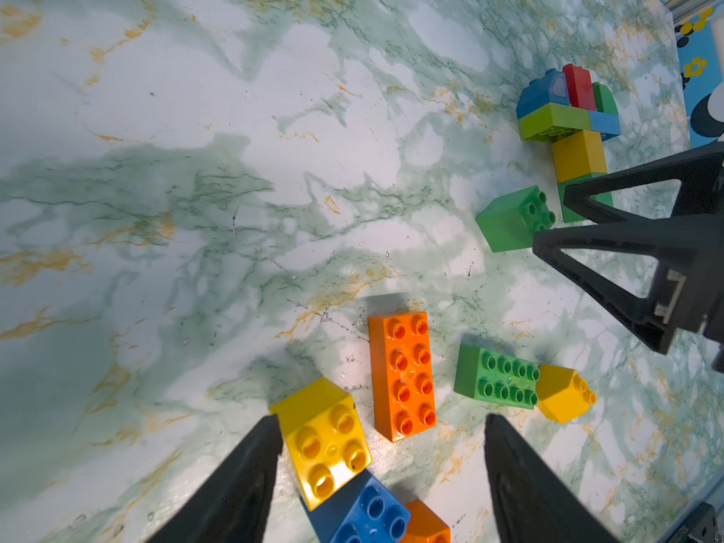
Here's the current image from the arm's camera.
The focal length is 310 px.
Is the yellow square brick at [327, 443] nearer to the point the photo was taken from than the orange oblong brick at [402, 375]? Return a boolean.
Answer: True
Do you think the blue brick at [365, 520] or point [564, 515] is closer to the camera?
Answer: point [564, 515]
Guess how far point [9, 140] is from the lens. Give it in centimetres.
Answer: 12.7
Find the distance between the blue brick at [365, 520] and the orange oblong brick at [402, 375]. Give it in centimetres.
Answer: 6.5
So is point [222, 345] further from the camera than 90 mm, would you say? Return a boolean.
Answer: True
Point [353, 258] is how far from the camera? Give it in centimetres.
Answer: 19.2
